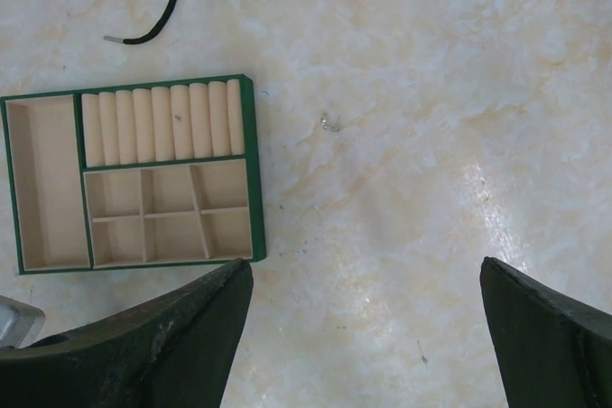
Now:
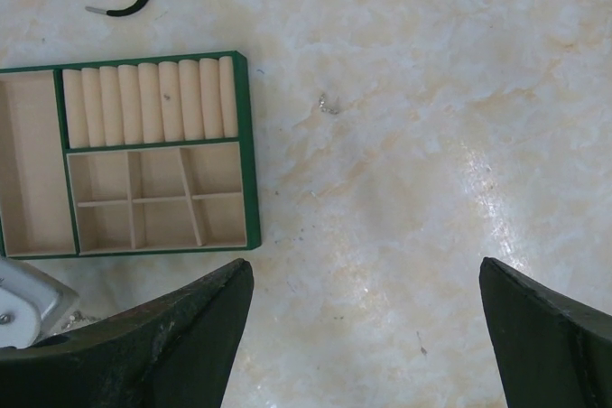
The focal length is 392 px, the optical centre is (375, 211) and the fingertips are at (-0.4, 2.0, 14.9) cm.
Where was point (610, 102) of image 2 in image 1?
[598, 116]
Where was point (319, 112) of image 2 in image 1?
[321, 130]
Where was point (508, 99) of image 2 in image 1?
[500, 115]
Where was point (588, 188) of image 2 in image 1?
[580, 198]
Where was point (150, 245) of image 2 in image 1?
[160, 258]
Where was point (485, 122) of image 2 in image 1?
[478, 137]
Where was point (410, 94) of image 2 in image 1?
[407, 111]
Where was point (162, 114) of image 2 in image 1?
[173, 133]
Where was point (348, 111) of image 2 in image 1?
[349, 128]
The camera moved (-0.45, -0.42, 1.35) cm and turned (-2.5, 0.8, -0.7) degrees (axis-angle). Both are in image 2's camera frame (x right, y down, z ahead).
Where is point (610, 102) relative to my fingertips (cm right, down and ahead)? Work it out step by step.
Same point in image 1: (598, 116)
Lens distortion: small
Corrected for the turn = (598, 116) rotated by (2.5, -0.8, 0.7) degrees = (595, 101)
Disparity in x = 595 - 610 = -15 px
Pixels from centre = 595 - 375 = 220 px
Depth = (focal length × move right - pixels from centre × move ahead) / disparity = (392 × (-0.45) - 220 × 1.35) / (-15) = (-176.4 - 297) / (-15) = -473.4 / (-15) = 31.6 cm
Right of the camera ≈ 19.2 cm
Down from the camera ≈ -8.9 cm
Offset = (right, down, depth) - fingertips = (19.2, -8.9, 31.6) - (-0.4, 2.0, 14.9) = (19.6, -10.9, 16.7) cm
Between the fingers? no
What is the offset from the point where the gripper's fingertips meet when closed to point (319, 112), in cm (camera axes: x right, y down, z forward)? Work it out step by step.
Same point in image 1: (321, 130)
Lens distortion: small
Corrected for the turn = (321, 130) rotated by (2.5, -0.8, 0.7) degrees = (316, 111)
Disparity in x = 316 - 319 = -3 px, too small to triangulate
Depth ≈ 31.9 cm
Right of the camera = (x - centre x) × depth / focal length = (319 - 375) × 31.9 / 392 = -4.6 cm
Down from the camera = (y - centre y) × depth / focal length = (112 - 211) × 31.9 / 392 = -8.1 cm
Offset = (right, down, depth) - fingertips = (-4.6, -8.1, 31.9) - (-0.4, 2.0, 14.9) = (-4.2, -10.1, 17.0) cm
Between the fingers? no
